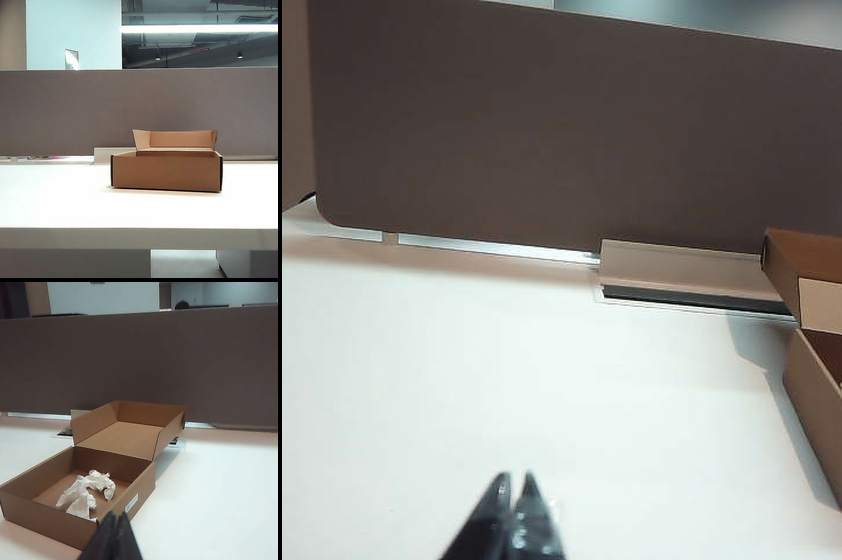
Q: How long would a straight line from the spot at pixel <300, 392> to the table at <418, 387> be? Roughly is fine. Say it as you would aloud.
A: Nine centimetres
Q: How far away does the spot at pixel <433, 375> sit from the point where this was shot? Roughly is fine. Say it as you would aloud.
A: Forty-eight centimetres
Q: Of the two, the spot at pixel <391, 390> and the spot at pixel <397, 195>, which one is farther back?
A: The spot at pixel <397, 195>
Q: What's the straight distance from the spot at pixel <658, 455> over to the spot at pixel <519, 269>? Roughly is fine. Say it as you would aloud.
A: Forty-one centimetres
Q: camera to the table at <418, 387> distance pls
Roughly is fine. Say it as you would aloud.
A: Forty-six centimetres
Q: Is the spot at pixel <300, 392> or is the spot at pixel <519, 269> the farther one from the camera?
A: The spot at pixel <519, 269>
